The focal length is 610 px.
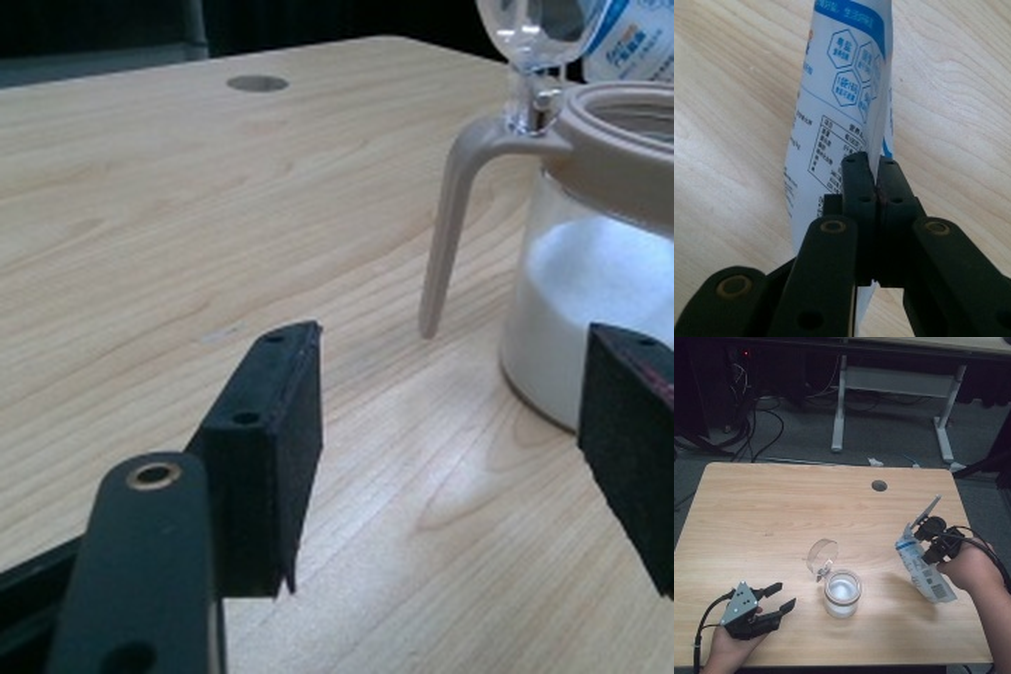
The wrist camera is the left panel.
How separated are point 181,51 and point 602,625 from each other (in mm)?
1779

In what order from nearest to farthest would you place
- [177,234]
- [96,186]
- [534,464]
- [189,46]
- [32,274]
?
[534,464] < [32,274] < [177,234] < [96,186] < [189,46]

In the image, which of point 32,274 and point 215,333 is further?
point 32,274

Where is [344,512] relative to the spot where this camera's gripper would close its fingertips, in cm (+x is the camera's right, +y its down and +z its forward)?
(-1.9, 4.2, 5.6)

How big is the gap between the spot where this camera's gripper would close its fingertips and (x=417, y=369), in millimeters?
105

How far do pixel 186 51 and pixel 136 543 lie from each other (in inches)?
71.44

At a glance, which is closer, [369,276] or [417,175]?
[369,276]

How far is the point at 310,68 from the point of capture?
0.547 m

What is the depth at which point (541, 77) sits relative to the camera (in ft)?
0.491

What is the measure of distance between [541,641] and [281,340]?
9.8 centimetres

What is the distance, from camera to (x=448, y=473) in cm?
17.8

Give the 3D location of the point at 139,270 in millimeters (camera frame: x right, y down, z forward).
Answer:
(-82, -28, 263)

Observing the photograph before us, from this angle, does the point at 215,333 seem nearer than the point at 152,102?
Yes

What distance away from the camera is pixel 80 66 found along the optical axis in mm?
1527

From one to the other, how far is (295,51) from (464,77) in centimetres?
16.4

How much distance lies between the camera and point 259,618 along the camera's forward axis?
14.3 cm

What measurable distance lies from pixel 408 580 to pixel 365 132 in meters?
0.329

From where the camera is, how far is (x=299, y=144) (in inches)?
15.37

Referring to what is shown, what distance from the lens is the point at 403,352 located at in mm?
223

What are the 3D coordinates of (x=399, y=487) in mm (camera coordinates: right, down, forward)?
(18, 43, 174)

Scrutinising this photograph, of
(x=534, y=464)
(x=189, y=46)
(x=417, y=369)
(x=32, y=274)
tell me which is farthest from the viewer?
(x=189, y=46)

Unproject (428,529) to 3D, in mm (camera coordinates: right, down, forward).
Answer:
(25, 52, 162)

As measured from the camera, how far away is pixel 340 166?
1.187ft

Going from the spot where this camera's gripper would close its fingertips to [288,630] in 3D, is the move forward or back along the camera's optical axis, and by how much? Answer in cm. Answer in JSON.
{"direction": "forward", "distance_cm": 3.0}

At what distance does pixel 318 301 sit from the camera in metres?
0.247

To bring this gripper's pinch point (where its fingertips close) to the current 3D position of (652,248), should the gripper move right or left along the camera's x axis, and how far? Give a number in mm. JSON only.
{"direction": "right", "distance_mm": 60}

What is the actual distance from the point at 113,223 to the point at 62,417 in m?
0.130
